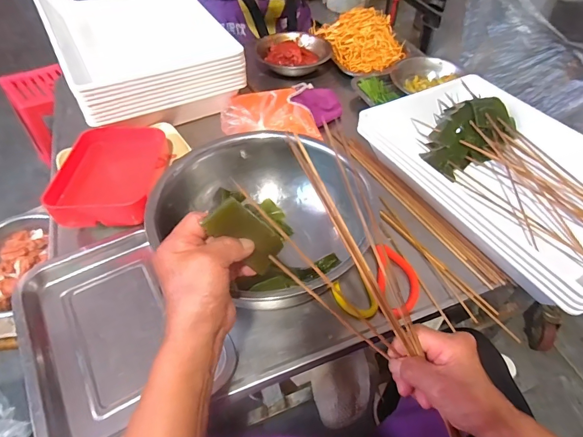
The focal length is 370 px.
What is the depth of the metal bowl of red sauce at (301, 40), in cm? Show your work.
Endpoints: (256, 53), (332, 53)
Real size ≈ 16.6 cm
Size in pixels = 332 − 256 = 76 px
Distance = focal length × real size ÷ size in pixels = 370 × 16.6 ÷ 76 = 80.8 cm
